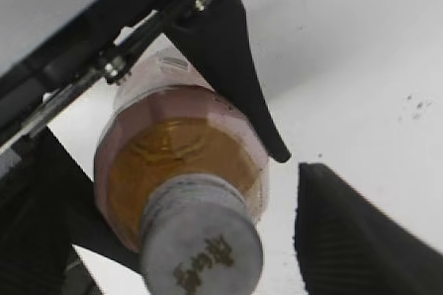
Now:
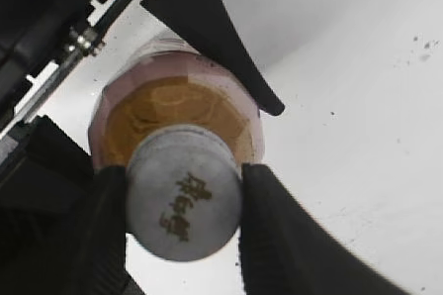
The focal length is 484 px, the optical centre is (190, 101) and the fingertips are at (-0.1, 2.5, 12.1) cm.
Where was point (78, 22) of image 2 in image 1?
[109, 48]
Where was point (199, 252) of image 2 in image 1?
out of view
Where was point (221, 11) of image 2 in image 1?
[249, 59]
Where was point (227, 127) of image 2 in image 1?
[241, 175]
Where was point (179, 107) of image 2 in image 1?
[195, 149]
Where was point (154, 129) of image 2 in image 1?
[170, 171]
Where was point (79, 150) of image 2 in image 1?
[80, 172]
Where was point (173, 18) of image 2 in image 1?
[199, 57]
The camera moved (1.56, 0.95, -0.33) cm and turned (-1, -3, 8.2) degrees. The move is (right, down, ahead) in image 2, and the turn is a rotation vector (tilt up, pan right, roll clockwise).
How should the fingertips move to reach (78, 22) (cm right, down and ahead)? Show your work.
Match in image 1: (109, 48)
Lens distortion: small
Corrected for the turn = (109, 48) rotated by (1, 3, -8.2) degrees = (127, 50)
Disparity in x = 127 − 78 = 49 px
Pixels from centre = 127 − 190 = -63 px
Depth = (focal length × move right − pixels from centre × move ahead) / disparity = (484 × 1.56 − (-63) × (-0.33)) / 49 = (755.04 − 20.79) / 49 = 734.25 / 49 = 15.0 cm
Right of the camera = (x − centre x) × depth / focal length = (78 − 190) × 15.0 / 484 = -3.5 cm
Down from the camera = (y − centre y) × depth / focal length = (22 − 101) × 15.0 / 484 = -2.4 cm
Offset = (right, down, depth) − fingertips = (-3.5, -2.4, 15.0) − (-0.1, 2.5, 12.1) = (-3.4, -4.9, 2.9) cm
Would the fingertips close on that exact spot? no
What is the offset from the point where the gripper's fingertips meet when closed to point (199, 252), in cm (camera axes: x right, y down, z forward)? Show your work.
Match in image 1: out of view, so can't triangulate
Depth ≈ 11.4 cm
Right of the camera = (x − centre x) × depth / focal length = (199 − 190) × 11.4 / 484 = 0.2 cm
Down from the camera = (y − centre y) × depth / focal length = (252 − 101) × 11.4 / 484 = 3.6 cm
Offset = (right, down, depth) − fingertips = (0.2, 3.6, 11.4) − (-0.1, 2.5, 12.1) = (0.3, 1.1, -0.7) cm
Would the fingertips close on that exact spot? yes
